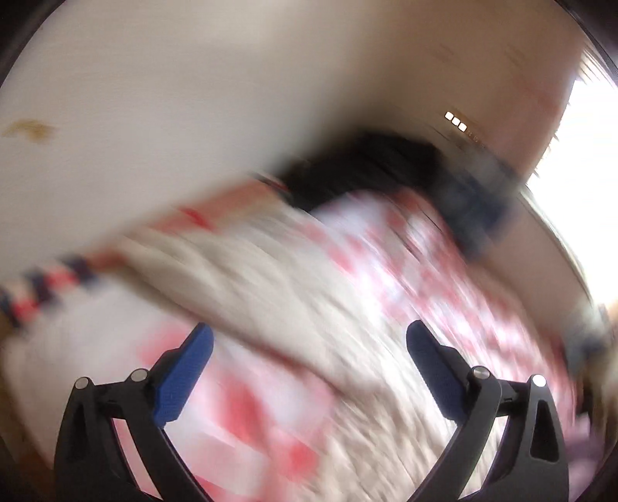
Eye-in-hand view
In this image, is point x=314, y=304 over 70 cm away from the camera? no
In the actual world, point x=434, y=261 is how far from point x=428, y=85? 83.4 cm
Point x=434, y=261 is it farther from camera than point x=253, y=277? yes
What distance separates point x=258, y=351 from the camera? 24.1 cm
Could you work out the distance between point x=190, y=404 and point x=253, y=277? 17.9 cm
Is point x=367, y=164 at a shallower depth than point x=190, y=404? no
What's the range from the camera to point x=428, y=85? 78.8 cm
